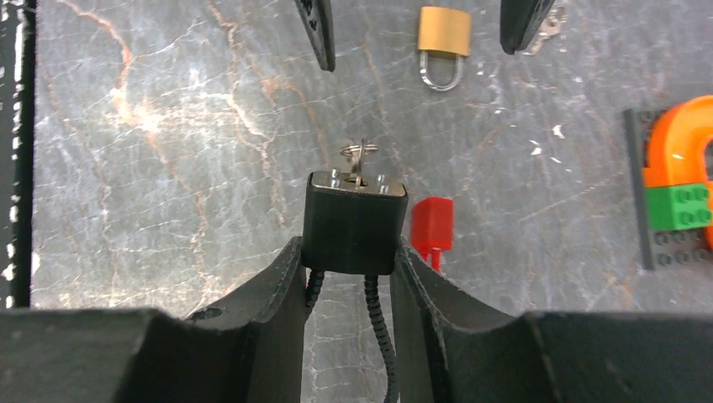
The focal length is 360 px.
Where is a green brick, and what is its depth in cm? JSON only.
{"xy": [677, 203], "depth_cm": 25.8}
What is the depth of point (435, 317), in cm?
7.0
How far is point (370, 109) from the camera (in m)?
0.25
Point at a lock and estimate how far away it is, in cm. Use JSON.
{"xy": [444, 25], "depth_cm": 24.9}
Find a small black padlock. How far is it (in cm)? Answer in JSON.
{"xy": [355, 205], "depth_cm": 11.6}
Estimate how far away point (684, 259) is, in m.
0.28
